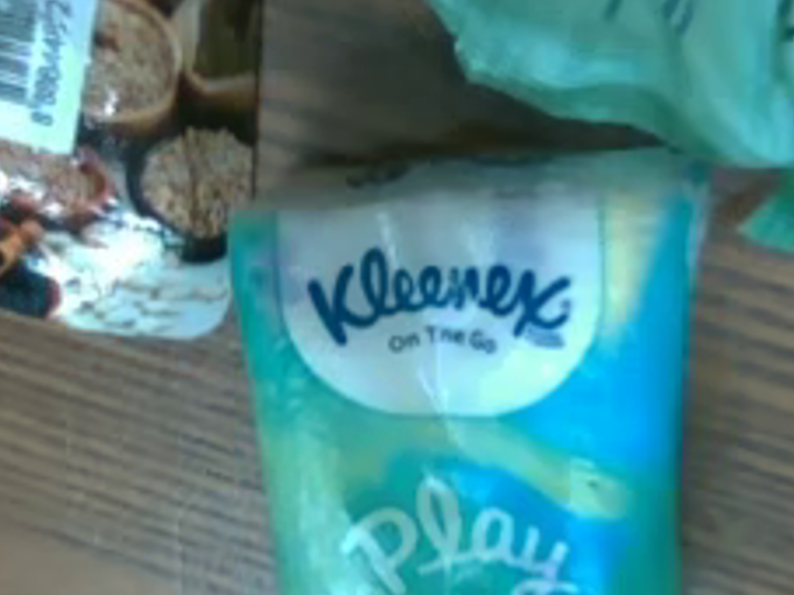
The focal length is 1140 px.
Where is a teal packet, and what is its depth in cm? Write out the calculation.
Pixel: (466, 288)
Edge pixels: (261, 437), (677, 456)
Apparent span = sqrt((677 - 261)**2 + (456 - 437)**2) = 416 px
Actual span ~ 4.9 cm
Distance from the camera = focal length * actual span / apparent span = 1140 * 4.9 / 416 = 13.4 cm
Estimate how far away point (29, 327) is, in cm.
17.0
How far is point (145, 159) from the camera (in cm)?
13.8
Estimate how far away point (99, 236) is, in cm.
14.7
